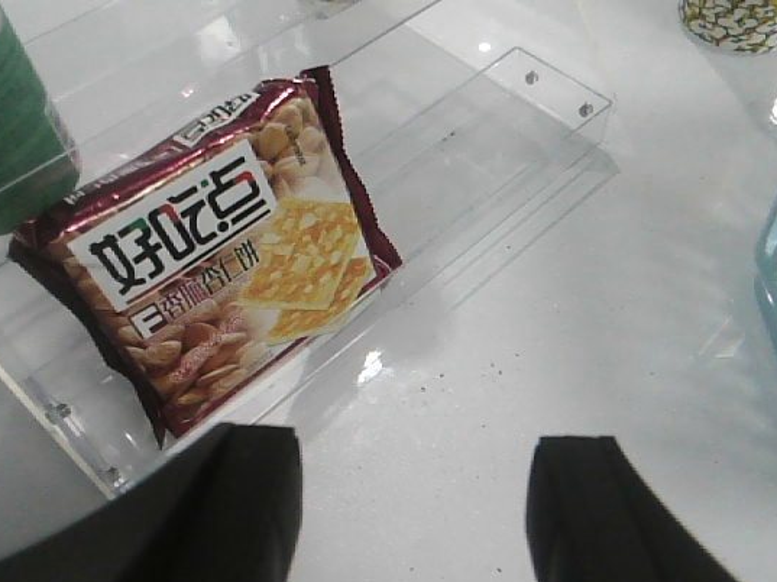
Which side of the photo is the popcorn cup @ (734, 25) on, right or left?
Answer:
right
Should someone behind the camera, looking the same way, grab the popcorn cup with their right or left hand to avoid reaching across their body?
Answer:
right
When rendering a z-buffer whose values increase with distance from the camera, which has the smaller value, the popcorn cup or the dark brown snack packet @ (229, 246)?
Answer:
the dark brown snack packet
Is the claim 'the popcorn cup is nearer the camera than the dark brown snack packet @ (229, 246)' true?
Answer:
no
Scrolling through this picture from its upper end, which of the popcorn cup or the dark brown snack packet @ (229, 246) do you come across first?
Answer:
the popcorn cup
